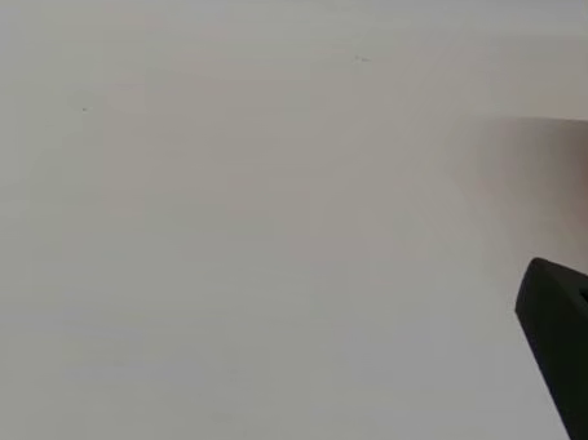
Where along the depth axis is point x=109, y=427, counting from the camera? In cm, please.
33.3 centimetres
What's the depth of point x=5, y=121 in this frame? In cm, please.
49.7 centimetres
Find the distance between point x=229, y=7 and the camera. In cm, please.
66.4 centimetres
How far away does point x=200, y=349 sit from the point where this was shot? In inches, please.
14.9 inches
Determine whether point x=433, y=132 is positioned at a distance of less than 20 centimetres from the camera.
no
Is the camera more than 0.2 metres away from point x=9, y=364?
yes
